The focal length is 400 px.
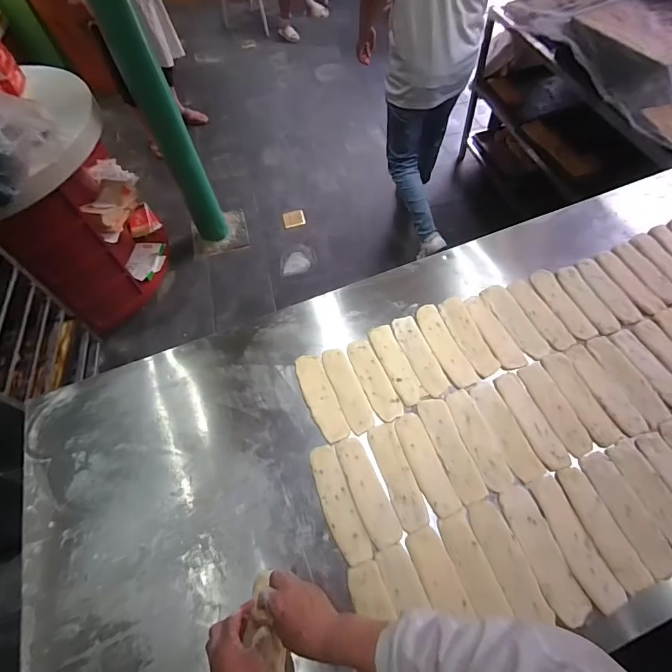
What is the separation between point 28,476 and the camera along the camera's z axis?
773mm

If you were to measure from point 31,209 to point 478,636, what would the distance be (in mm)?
1639

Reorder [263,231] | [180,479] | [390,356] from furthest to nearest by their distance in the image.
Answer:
1. [263,231]
2. [390,356]
3. [180,479]

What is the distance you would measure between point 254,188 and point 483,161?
4.554 ft

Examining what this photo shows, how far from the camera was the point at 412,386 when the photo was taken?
0.828 m

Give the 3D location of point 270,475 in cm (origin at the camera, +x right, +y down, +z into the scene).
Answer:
(-12.4, 26.5, 75.5)

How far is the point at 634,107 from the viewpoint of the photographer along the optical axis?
1289 millimetres

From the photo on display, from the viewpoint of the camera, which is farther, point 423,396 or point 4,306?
point 4,306

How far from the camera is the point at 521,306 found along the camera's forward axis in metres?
0.906

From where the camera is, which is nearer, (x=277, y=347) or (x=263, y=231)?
(x=277, y=347)

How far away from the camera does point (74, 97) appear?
1.491 metres

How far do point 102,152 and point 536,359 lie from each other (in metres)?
2.187

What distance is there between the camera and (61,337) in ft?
4.997

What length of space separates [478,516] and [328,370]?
1.290 ft

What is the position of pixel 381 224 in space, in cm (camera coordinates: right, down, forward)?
(28.2, -68.5, 244.7)

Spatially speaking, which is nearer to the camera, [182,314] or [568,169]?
[568,169]

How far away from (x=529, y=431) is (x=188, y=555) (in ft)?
2.173

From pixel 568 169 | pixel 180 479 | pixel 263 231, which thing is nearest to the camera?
pixel 180 479

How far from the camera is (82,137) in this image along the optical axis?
1.432 m

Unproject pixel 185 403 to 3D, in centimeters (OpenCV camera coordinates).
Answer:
(-30.9, 13.7, 81.4)

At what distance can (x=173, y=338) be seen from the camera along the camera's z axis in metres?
1.880

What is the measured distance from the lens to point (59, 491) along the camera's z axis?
30.39 inches

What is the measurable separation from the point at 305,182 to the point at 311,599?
2155mm
